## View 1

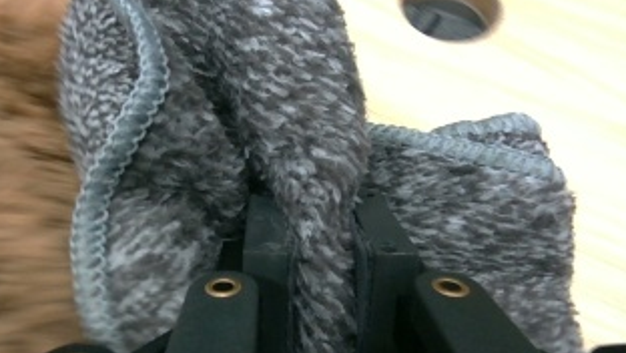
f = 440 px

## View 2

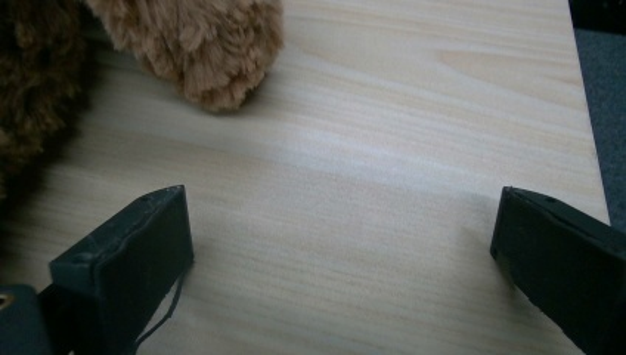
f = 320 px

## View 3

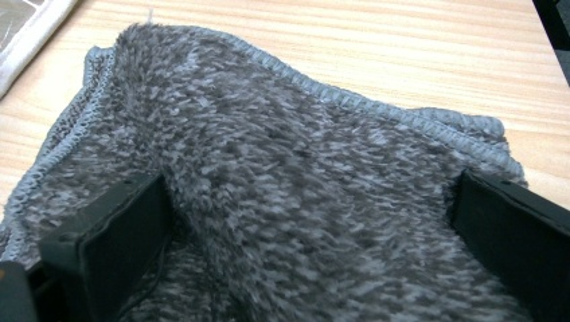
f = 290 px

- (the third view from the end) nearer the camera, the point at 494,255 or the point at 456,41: The point at 494,255.
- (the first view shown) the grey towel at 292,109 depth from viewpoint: 9.0 cm.
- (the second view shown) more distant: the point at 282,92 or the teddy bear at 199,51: The point at 282,92.
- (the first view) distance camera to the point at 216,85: 10.0 cm.
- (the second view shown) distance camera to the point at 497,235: 8.3 cm.
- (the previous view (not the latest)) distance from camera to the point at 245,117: 12.2 cm.
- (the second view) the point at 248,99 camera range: 12.6 cm.
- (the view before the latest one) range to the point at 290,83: 12.9 cm.
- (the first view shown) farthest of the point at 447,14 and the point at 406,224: The point at 447,14.
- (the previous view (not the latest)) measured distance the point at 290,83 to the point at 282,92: 0.5 cm.
